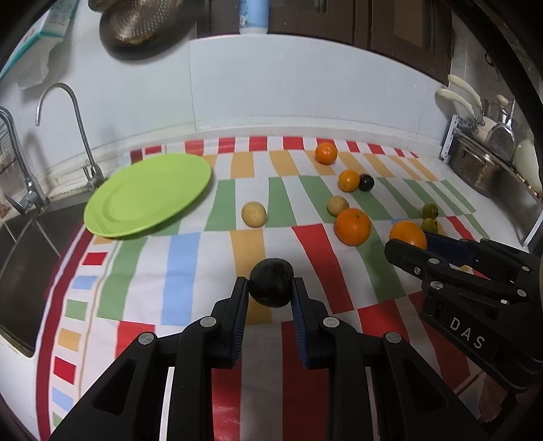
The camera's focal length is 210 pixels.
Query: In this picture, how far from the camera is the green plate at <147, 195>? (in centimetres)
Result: 27.7 cm.
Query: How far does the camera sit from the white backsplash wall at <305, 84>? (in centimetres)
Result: 35.1 cm.
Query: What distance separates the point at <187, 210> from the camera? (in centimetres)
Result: 25.6 cm.
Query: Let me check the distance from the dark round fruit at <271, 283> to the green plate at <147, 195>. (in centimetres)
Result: 26.4 cm.
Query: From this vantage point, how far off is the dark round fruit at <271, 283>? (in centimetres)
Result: 11.1 cm.
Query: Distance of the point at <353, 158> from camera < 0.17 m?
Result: No.
